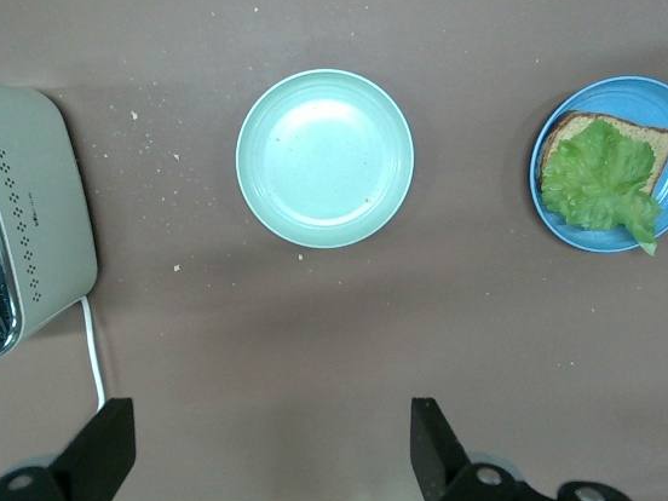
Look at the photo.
Before grasping, the arm should get the toaster @ <3, 234> into the image centre. Should the camera yaw right or left?

left

Would a sideways shift to the camera's right take the gripper away from or toward the toaster @ <3, 234>?

away from

